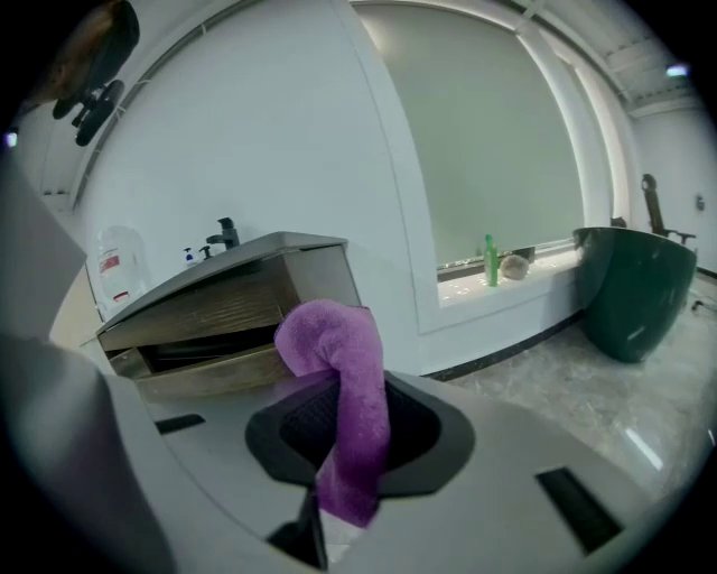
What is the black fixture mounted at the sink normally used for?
It is a faucet, which is normally used to dispense water for washing.
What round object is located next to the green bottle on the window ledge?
A round, fuzzy, beige object is next to the green bottle.
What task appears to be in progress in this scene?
Handling a purple cloth, possibly for cleaning.
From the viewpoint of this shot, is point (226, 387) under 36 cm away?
yep
